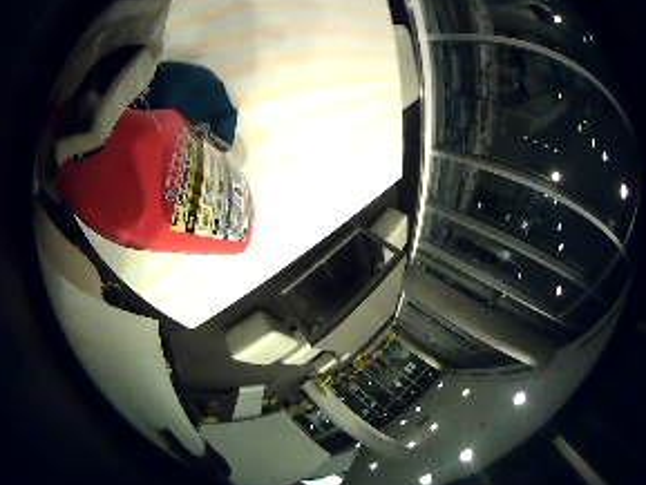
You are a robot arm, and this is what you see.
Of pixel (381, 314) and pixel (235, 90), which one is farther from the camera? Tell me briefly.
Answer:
That would be pixel (381, 314).
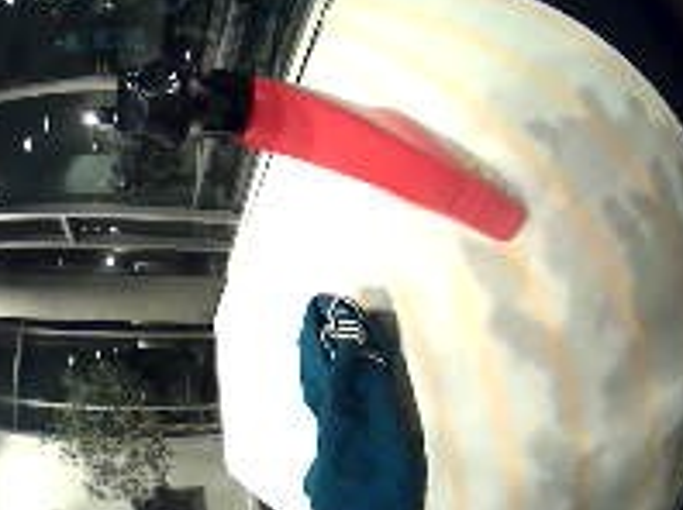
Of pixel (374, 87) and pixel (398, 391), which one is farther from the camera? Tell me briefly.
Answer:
That would be pixel (374, 87).
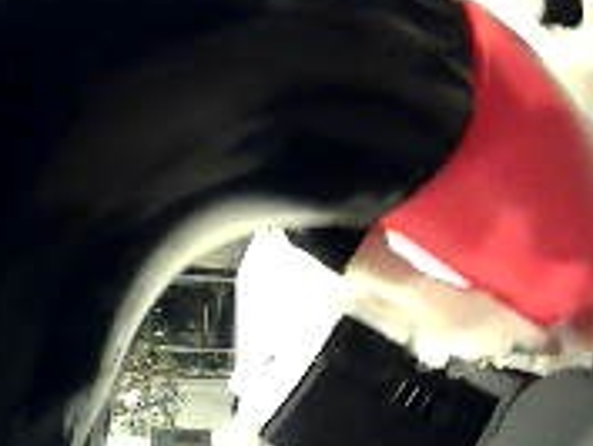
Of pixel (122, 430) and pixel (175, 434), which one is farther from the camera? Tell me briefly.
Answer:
That would be pixel (175, 434).
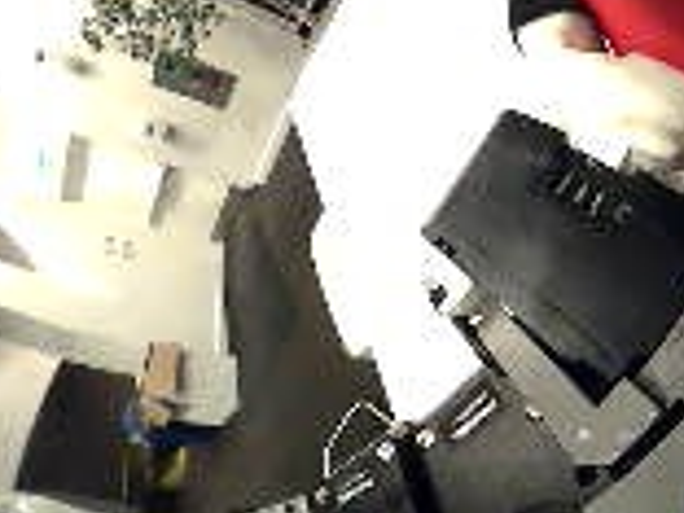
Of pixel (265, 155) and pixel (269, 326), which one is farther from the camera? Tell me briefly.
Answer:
That would be pixel (265, 155).
